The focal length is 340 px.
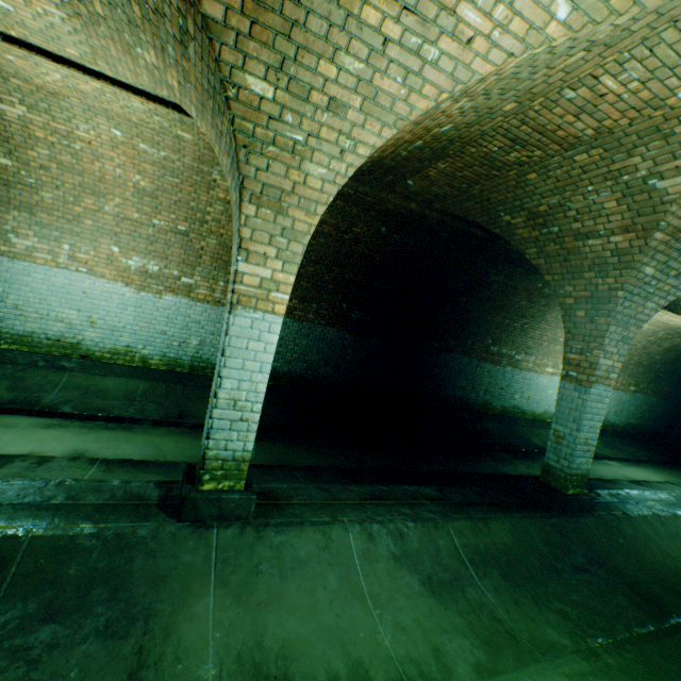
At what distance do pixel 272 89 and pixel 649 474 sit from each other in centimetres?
1417

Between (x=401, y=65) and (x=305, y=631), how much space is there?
4140 millimetres

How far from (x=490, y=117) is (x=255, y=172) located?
8.33 feet

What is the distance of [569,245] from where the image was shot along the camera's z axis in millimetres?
4840

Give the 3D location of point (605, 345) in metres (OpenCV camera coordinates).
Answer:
(3.73, 0.07, 4.79)

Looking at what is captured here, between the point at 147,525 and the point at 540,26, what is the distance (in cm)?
466

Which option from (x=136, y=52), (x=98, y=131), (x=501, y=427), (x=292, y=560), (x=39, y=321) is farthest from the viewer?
(x=501, y=427)

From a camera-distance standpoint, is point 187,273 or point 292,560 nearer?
point 292,560

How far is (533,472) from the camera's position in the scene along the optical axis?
805cm

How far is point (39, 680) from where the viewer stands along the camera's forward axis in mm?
1836

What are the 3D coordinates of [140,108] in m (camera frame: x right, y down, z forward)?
(-2.73, -3.18, 4.66)

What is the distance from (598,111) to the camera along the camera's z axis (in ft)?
10.5

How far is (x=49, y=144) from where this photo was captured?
5590 millimetres

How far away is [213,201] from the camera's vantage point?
6.64 m

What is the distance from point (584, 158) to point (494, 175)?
1074 mm

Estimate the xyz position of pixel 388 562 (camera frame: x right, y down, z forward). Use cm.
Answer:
(46, 210, 322)

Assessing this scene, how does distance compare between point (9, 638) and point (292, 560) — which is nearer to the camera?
point (9, 638)

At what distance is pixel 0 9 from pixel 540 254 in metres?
7.18

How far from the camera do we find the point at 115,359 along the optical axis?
6961mm

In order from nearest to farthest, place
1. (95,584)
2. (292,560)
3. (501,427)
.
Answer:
(95,584)
(292,560)
(501,427)

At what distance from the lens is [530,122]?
3523 millimetres

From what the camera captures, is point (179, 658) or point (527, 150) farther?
point (527, 150)

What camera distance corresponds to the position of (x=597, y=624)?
323 cm
